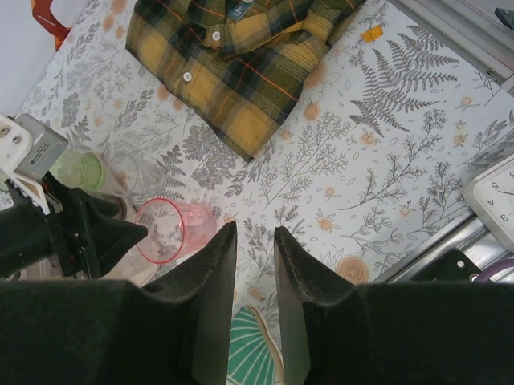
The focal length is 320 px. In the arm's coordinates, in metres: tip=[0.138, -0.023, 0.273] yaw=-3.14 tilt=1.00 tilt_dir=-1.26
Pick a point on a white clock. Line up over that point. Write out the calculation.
White clock: pixel (490, 192)
Spot straight below the gripper: (350, 218)
Offset right in the image: about 0.138 m
Offset up in the image: about 0.027 m
Image right, in the arm's axes = (cos(yaw), sin(yaw)) = (cos(-3.14), sin(-3.14)) = (-1.000, -0.002)
Image up, in the arm's axes = (-sin(yaw), cos(yaw)) = (0.002, -1.000)
Move = offset right * image right + offset up * image up = 0.138 * (-1.000, -0.002) + 0.027 * (0.002, -1.000) = (-0.138, -0.027) m
Goal = tip + move = (0.138, -0.023) + (-0.138, -0.027) = (0.000, -0.050) m
Distance to move = sqrt((-0.138)^2 + (-0.027)^2) = 0.141 m
Lined up already (within 0.02 m)? 0.141 >= 0.02, so no
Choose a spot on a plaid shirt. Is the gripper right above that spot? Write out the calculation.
Plaid shirt: pixel (242, 71)
Spot straight below the gripper: (350, 218)
Offset right in the image: about -0.132 m
Offset up in the image: about 0.193 m
Image right, in the arm's axes = (cos(yaw), sin(yaw)) = (cos(-3.14), sin(-3.14)) = (-1.000, -0.002)
Image up, in the arm's axes = (-sin(yaw), cos(yaw)) = (0.002, -1.000)
Move = offset right * image right + offset up * image up = -0.132 * (-1.000, -0.002) + 0.193 * (0.002, -1.000) = (0.132, -0.193) m
Goal = tip + move = (0.138, -0.023) + (0.132, -0.193) = (0.270, -0.216) m
Distance to move = sqrt(0.132^2 + (-0.193)^2) = 0.234 m
Lined up (within 0.02 m)? 0.234 >= 0.02, so no
